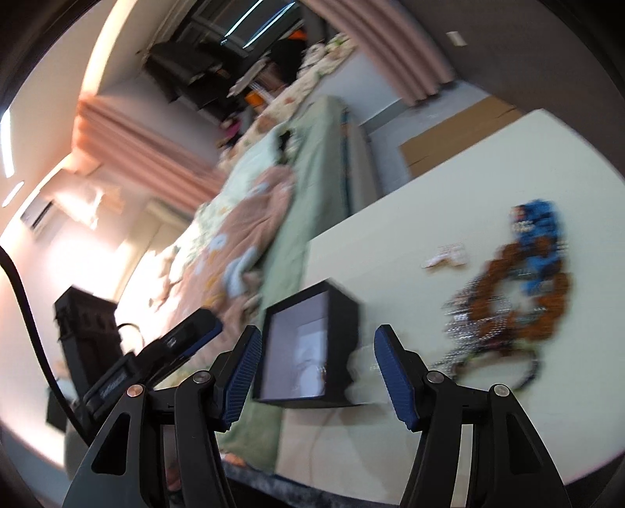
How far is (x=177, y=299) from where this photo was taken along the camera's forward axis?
3.486ft

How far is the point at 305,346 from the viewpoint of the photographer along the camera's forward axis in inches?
8.37

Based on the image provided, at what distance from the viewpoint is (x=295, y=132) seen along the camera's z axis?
91.7 centimetres

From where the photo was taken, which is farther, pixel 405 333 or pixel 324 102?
pixel 324 102

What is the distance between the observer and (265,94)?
1425mm

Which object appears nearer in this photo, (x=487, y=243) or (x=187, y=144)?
(x=487, y=243)

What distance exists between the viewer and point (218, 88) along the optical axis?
5.416ft

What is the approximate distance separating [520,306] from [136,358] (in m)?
0.263

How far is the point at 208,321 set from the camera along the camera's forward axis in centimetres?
14.9

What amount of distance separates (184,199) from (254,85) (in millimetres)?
1257

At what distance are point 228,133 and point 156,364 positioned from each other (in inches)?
104.42

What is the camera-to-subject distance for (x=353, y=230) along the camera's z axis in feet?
1.095

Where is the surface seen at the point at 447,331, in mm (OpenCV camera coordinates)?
(106, 51, 169)

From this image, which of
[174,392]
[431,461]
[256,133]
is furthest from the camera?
[256,133]

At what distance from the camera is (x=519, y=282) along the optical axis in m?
0.135

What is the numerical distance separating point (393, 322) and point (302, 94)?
1671 millimetres

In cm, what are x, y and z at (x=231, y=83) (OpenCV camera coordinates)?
(-86.8, -189.7, 181.0)
